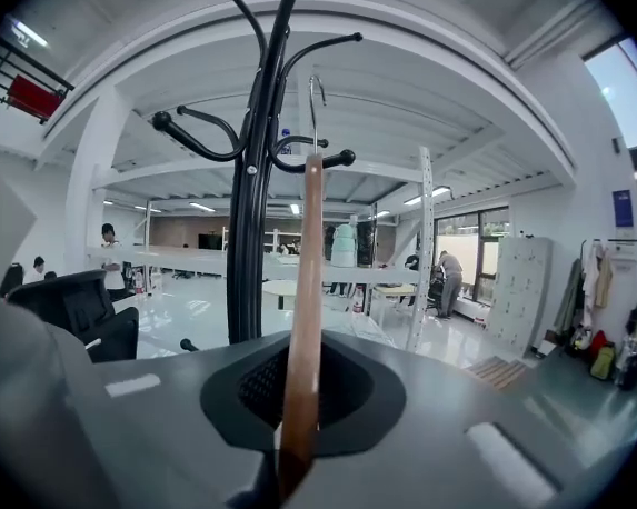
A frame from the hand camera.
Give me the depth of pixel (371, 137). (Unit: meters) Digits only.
1.726
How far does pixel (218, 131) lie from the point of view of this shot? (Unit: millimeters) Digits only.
1589
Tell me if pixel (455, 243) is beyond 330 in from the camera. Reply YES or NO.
NO
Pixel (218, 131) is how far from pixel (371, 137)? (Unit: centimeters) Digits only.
189.1
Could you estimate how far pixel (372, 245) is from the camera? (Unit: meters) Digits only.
0.668
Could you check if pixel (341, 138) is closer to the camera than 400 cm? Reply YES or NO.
YES
